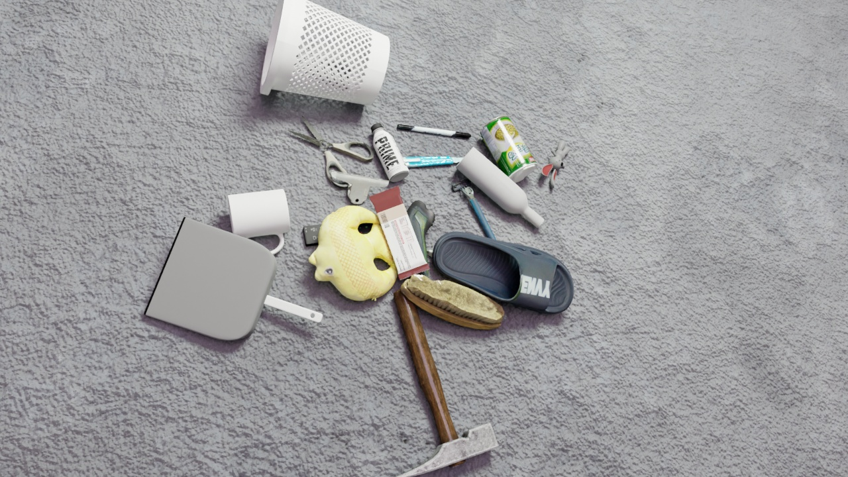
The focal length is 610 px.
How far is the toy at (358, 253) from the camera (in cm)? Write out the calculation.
Opposite edges: (352, 205), (352, 300)
Physical size parallel to the image plane ≈ 16.3 cm
Apparent size = 300 − 205 = 95 px
Distance from the camera = focal length × physical size / apparent size = 610 × 16.3 / 95 = 104.7 cm
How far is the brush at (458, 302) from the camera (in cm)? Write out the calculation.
Opposite edges: (401, 284), (502, 321)
Physical size parallel to the image plane ≈ 18.6 cm
Apparent size = √((502 − 401)² + (321 − 284)²) = 108 px
Distance from the camera = focal length × physical size / apparent size = 610 × 18.6 / 108 = 105.1 cm
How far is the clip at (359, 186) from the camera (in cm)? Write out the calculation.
Opposite edges: (330, 172), (389, 183)
Physical size parallel to the image plane ≈ 10.9 cm
Apparent size = √((389 − 330)² + (183 − 172)²) = 60 px
Distance from the camera = focal length × physical size / apparent size = 610 × 10.9 / 60 = 110.8 cm
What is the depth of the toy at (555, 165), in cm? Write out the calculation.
Opposite edges: (568, 146), (549, 186)
Physical size parallel to the image plane ≈ 9.1 cm
Apparent size = √((568 − 549)² + (186 − 146)²) = 44 px
Distance from the camera = focal length × physical size / apparent size = 610 × 9.1 / 44 = 126.2 cm
